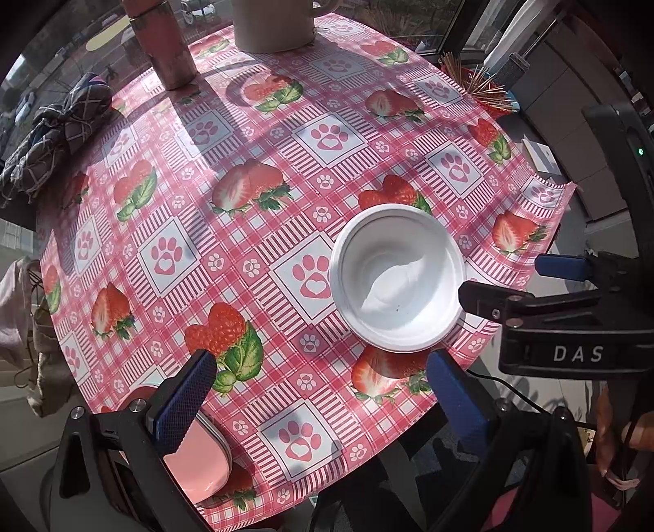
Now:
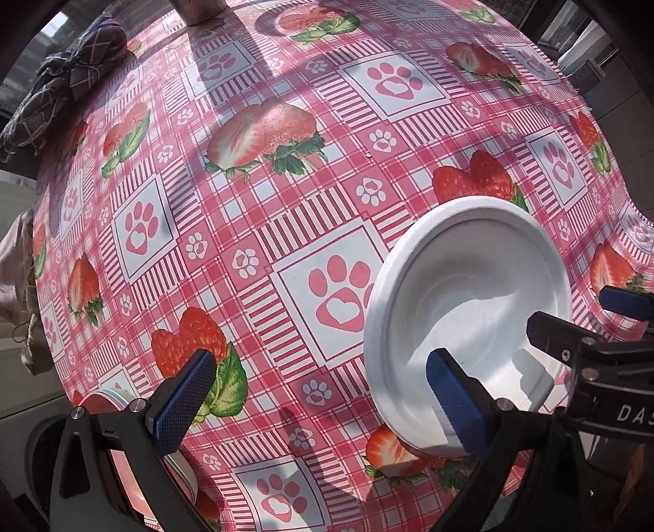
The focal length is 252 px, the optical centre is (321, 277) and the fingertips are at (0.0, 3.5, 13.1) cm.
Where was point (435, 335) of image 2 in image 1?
[375, 290]
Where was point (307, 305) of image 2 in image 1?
[294, 287]
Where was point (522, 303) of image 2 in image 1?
[430, 263]
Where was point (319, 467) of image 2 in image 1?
[323, 404]
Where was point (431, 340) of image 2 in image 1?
[373, 294]
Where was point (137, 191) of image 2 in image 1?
[159, 229]
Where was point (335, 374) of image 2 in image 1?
[319, 327]
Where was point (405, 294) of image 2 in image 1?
[349, 266]
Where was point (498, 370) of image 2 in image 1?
[423, 306]
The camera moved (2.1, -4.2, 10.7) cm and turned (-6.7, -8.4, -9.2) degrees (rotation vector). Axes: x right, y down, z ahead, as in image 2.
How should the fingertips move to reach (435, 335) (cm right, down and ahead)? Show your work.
Same point in image 1: (375, 290)
Lens distortion: too large to triangulate
Estimated depth ≈ 15.4 cm
Right of the camera ≈ 7.7 cm
Down from the camera ≈ 3.9 cm
From the fingertips = (right, down, depth) − fingertips = (7.7, 3.9, 15.4) − (0.0, 3.5, 13.1) = (7.7, 0.4, 2.3) cm
Between the fingers? no
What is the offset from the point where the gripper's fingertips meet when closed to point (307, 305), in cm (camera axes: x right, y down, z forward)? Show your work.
Same point in image 1: (294, 287)
Lens distortion: small
Corrected for the turn = (294, 287) rotated by (6.7, 8.4, 9.2) degrees = (332, 256)
Parallax in y = 256 − 305 = -49 px
Pixels from centre = 256 − 277 = -21 px
Depth = (focal length × move down − pixels from centre × move ahead) ÷ parallax = (252 × (-4.2) − (-21) × 10.7) ÷ (-49) = (-1058.4 − (-224.7)) ÷ (-49) = -833.7 ÷ (-49) = 17.0 cm
Right of the camera = (x − centre x) × depth ÷ focal length = (307 − 321) × 17.0 ÷ 252 = -0.9 cm
Down from the camera = (y − centre y) × depth ÷ focal length = (305 − 277) × 17.0 ÷ 252 = 1.9 cm
From the fingertips = (right, down, depth) − fingertips = (-0.9, 1.9, 17.0) − (0.0, 3.5, 13.1) = (-0.9, -1.6, 3.9) cm
Between the fingers? no
